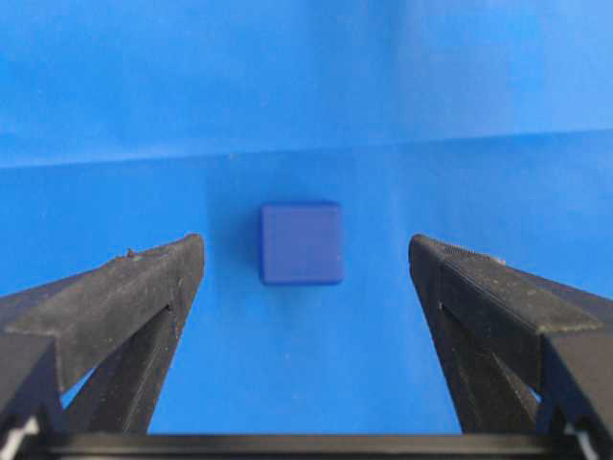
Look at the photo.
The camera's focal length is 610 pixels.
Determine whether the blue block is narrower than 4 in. yes
